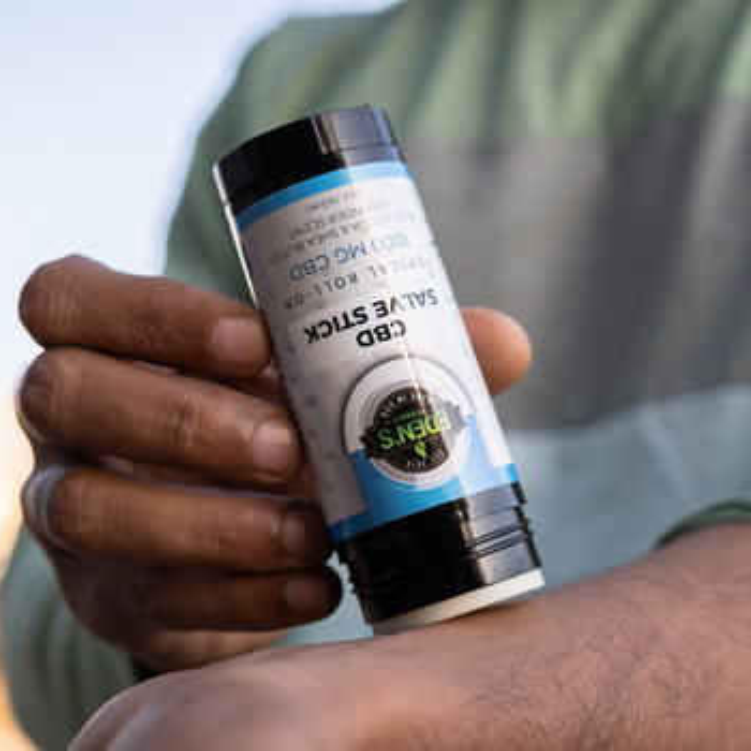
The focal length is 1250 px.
If I drew a straight line from the cylindrical container at pixel (378, 370) to the black plastic cap at pixel (303, 153), how long would it be in cm? 4.7 centimetres
Actual length of the cylindrical container, please. In cm, please. 10.6 centimetres
Width of the cylindrical container greater than 9 centimetres? no
